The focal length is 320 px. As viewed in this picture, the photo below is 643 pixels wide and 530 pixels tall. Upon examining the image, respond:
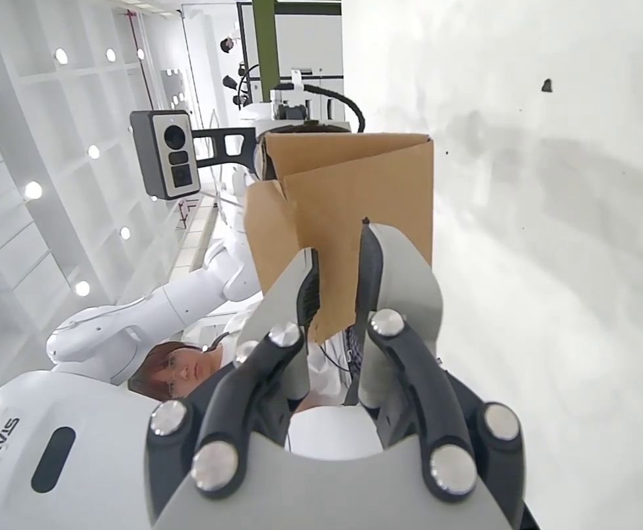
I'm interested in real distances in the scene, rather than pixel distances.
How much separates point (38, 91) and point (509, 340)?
5.48m

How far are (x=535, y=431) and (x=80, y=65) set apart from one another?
625.2cm

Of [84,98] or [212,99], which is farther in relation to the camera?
[212,99]

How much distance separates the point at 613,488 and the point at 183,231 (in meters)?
7.10

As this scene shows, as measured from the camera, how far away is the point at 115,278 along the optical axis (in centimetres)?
491.1

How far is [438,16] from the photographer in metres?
0.25

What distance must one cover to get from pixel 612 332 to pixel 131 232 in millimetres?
6302

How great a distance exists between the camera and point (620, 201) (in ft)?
0.43

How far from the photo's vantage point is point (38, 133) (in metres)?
3.73

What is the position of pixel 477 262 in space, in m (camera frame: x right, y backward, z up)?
(0.137, -0.265, 0.003)

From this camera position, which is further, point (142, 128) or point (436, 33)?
point (436, 33)

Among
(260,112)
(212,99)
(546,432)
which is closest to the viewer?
(546,432)

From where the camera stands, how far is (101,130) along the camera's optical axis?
15.789 feet

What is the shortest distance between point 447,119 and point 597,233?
17.3 centimetres

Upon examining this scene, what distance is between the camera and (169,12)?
17.326 feet

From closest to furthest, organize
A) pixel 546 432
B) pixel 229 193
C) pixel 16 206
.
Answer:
pixel 546 432
pixel 229 193
pixel 16 206

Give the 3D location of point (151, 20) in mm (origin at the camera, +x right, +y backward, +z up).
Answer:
(-3083, -5365, 4385)

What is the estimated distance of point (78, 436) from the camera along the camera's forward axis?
14.36 inches

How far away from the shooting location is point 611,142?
0.422ft

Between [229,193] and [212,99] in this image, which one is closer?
[229,193]

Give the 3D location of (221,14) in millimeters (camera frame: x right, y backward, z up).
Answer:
(-1749, -5114, 4308)

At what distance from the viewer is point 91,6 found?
4466mm

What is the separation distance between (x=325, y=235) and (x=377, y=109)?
1.215 ft
